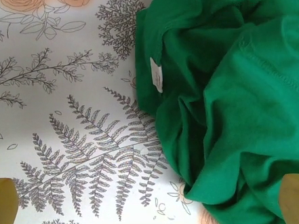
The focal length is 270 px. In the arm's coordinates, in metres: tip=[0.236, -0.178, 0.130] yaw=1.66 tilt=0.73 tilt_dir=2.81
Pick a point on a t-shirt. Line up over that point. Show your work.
T-shirt: pixel (255, 84)
Going straight down, the gripper lands at: (94, 166)
Offset right in the image ≈ 0.066 m
Offset up in the image ≈ 0.045 m
Image right, in the arm's axes = (cos(yaw), sin(yaw)) = (cos(1.66), sin(1.66)) = (-0.089, 0.996)
Image up, in the arm's axes = (-sin(yaw), cos(yaw)) = (-0.996, -0.089)
Move = offset right × image right + offset up × image up = 0.066 × (-0.089, 0.996) + 0.045 × (-0.996, -0.089) = (-0.051, 0.062) m
Target = tip + move = (0.236, -0.178) + (-0.051, 0.062) = (0.185, -0.116) m
Length of the move = √((-0.051)² + 0.062²) = 0.080 m
Lined up to begin with (within 0.02 m)? 0.080 ≥ 0.02, so no
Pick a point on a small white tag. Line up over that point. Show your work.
Small white tag: pixel (156, 75)
Going straight down, the gripper lands at: (94, 166)
Offset right in the image ≈ 0.036 m
Offset up in the image ≈ 0.064 m
Image right, in the arm's axes = (cos(yaw), sin(yaw)) = (cos(1.66), sin(1.66)) = (-0.089, 0.996)
Image up, in the arm's axes = (-sin(yaw), cos(yaw)) = (-0.996, -0.089)
Move = offset right × image right + offset up × image up = 0.036 × (-0.089, 0.996) + 0.064 × (-0.996, -0.089) = (-0.067, 0.030) m
Target = tip + move = (0.236, -0.178) + (-0.067, 0.030) = (0.169, -0.148) m
Length of the move = √((-0.067)² + 0.030²) = 0.073 m
Lined up to begin with (within 0.02 m)? 0.073 ≥ 0.02, so no
